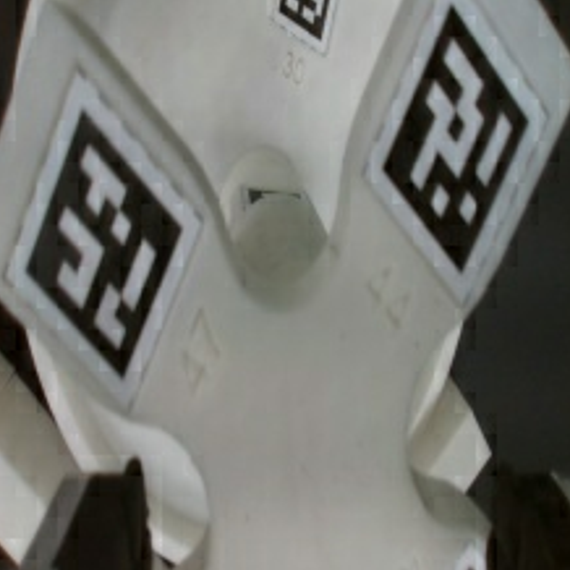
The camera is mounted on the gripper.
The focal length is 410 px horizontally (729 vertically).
### What's the camera's distance to the spot at pixel [186, 113]?
a. 25 mm
b. 179 mm
c. 93 mm
d. 48 mm
b.

### Which one is deeper in the image, the spot at pixel [158, 508] or the spot at pixel [260, 466]?
a. the spot at pixel [158, 508]
b. the spot at pixel [260, 466]
a.

### In this picture, how far from the camera is the spot at pixel [291, 315]?
a. 78 mm
b. 167 mm
a.

